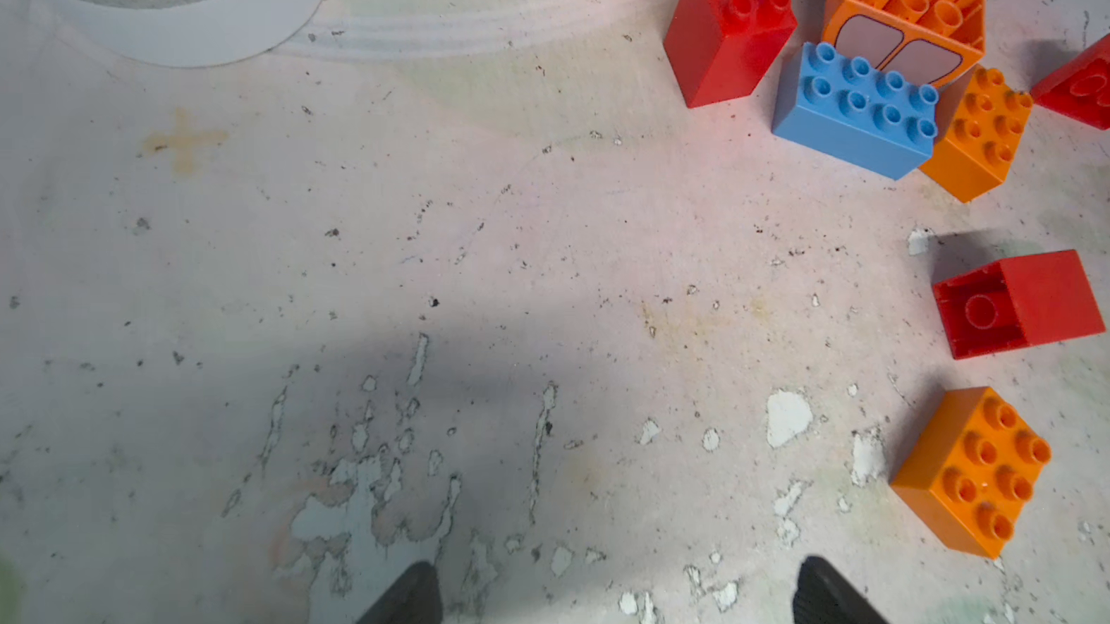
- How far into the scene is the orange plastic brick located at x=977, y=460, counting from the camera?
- approximately 0.166 m
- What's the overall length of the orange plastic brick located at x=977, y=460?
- approximately 0.052 m
